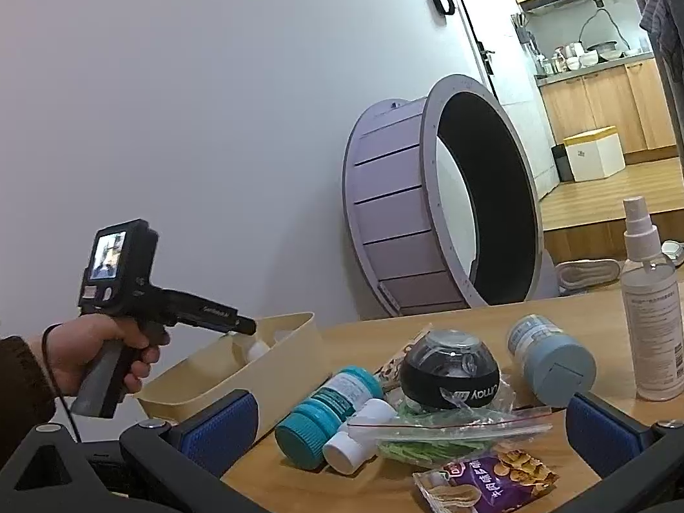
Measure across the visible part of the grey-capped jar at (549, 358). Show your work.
Real size ~ 4.7 cm
Opposite edges: (522, 379), (576, 338)
Apparent size = sqrt((576 - 522)**2 + (379 - 338)**2) = 68 px
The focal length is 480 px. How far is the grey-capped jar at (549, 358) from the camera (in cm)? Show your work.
Distance from the camera = focal length * real size / apparent size = 480 * 4.7 / 68 = 33.2 cm
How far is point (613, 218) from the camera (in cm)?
207.3
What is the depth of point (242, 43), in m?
1.199
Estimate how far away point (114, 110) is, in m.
0.892
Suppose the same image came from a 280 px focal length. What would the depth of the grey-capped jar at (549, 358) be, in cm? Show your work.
Distance from the camera = focal length * real size / apparent size = 280 * 4.7 / 68 = 19.4 cm
